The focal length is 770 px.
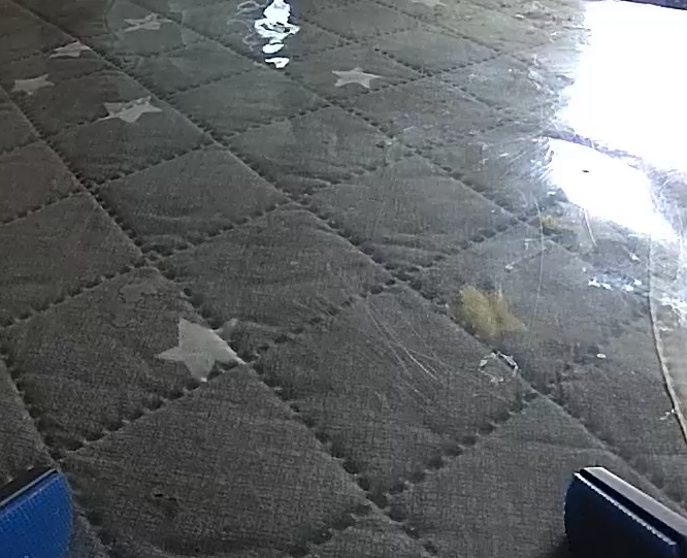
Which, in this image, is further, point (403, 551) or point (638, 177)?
point (638, 177)

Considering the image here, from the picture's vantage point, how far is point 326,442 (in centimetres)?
17.1

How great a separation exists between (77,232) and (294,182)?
0.249ft

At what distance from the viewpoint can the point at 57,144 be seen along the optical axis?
11.36 inches

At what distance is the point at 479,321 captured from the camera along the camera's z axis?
8.12 inches

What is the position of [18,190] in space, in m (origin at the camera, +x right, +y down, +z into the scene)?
(-0.118, -0.032, 0.261)

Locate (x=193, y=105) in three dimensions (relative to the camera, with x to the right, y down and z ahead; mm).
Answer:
(-63, -73, 316)

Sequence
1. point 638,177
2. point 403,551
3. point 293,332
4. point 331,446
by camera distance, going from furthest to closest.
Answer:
point 638,177 > point 293,332 > point 331,446 > point 403,551

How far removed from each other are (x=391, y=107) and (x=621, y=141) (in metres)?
0.097

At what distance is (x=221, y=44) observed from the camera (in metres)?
0.373

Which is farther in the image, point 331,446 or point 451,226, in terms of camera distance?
point 451,226

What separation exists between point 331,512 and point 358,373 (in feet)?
0.138

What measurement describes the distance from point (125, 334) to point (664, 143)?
0.229 meters

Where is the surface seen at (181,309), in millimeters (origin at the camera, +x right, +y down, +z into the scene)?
(-45, 9, 208)

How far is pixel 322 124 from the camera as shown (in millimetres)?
300

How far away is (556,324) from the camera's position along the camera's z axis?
0.677ft

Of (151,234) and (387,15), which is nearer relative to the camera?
(151,234)

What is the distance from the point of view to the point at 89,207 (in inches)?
9.89

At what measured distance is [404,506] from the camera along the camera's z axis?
0.157 metres

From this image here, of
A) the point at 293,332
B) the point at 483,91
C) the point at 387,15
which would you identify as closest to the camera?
the point at 293,332

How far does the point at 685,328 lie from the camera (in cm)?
20.7

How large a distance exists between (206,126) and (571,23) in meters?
0.244

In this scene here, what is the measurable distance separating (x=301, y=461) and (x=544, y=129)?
0.633ft
